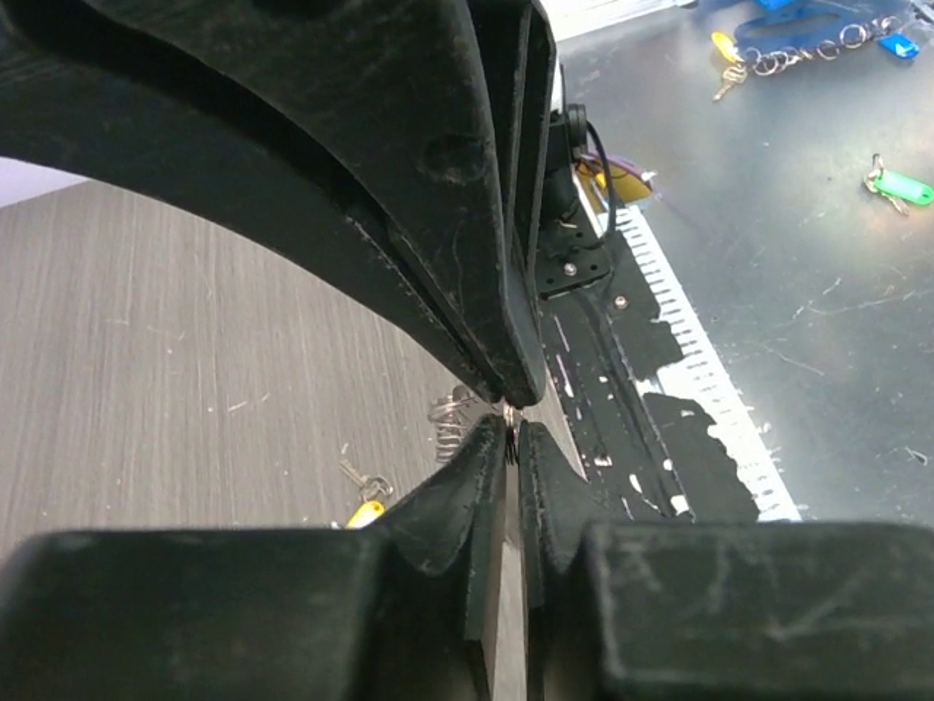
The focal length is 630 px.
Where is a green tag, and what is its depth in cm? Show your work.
Position in the image: (895, 186)
Opposite edges: (876, 178), (932, 197)
Apparent span = √((932 - 876)² + (197 - 178)²) = 59 px
Physical span ≈ 4.9 cm
Depth = focal length × physical span / apparent span = 630 × 4.9 / 59 = 52.3 cm
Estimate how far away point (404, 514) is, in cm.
8.7
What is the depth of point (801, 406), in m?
0.47
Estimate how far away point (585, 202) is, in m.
0.60
